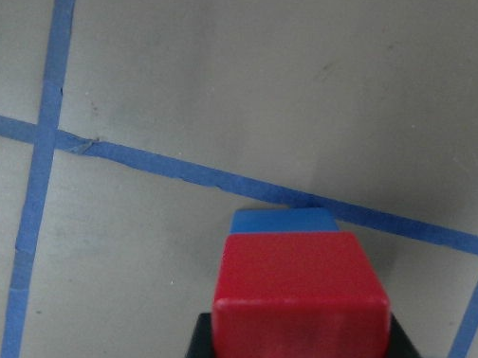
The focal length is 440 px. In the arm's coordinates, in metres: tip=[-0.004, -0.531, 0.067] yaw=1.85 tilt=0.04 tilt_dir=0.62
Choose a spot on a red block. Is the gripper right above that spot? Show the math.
Red block: at (301, 314)
Where the gripper would land: (294, 335)
Gap right in the picture ≈ 0.000 m
Gap up in the picture ≈ 0.022 m
Picture right, in the arm's axes = (cos(yaw), sin(yaw)) = (cos(1.85), sin(1.85)) = (-0.276, 0.961)
Picture up, in the arm's axes = (-sin(yaw), cos(yaw)) = (-0.961, -0.276)
Move = gap right × picture right + gap up × picture up = 0.000 × (-0.276, 0.961) + 0.022 × (-0.961, -0.276) = (-0.021, -0.006) m
Goal = tip + move = (-0.004, -0.531) + (-0.021, -0.006) = (-0.025, -0.537) m
Distance to move = √((-0.021)² + (-0.006)²) = 0.022 m
Lined up (within 0.02 m)? 0.022 ≥ 0.02, so no
